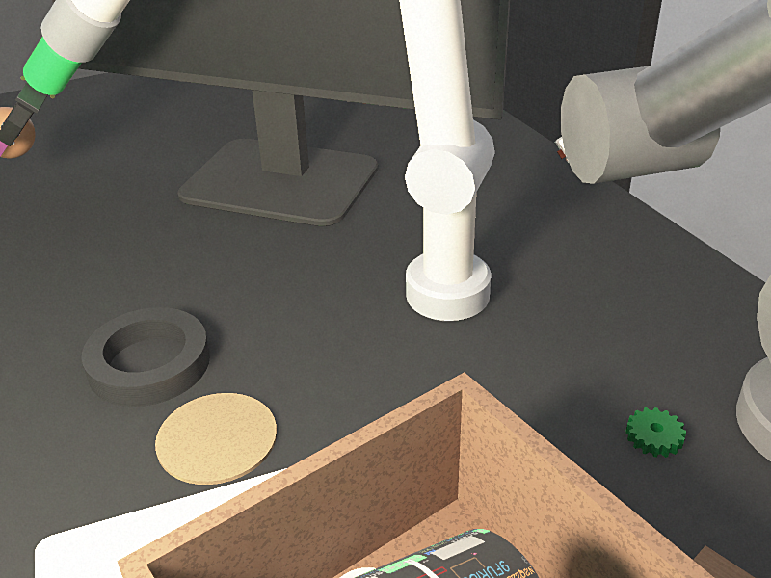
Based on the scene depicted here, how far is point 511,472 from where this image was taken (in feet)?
1.88

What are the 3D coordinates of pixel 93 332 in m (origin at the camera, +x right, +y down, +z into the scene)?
(-0.292, 0.044, 0.839)

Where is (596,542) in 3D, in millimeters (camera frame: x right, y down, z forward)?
(131, 157, 521)

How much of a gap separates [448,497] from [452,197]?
0.874 feet

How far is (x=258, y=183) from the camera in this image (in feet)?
3.45

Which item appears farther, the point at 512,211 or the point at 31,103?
the point at 512,211

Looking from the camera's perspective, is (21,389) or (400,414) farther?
(21,389)

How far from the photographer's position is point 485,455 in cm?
59.4

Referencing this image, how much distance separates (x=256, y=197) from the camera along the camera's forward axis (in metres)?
1.02

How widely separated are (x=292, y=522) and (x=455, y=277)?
1.152 ft

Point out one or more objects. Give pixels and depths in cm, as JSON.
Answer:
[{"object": "coaster", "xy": [216, 438], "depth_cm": 71.4}]

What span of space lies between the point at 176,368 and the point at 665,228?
568 millimetres

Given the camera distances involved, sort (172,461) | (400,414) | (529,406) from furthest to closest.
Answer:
(529,406), (172,461), (400,414)

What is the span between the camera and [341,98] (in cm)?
96.9

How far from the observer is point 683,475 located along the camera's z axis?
674 mm

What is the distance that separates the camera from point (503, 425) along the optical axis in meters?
0.56

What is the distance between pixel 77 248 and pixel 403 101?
0.41 meters

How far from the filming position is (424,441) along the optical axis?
1.931 ft
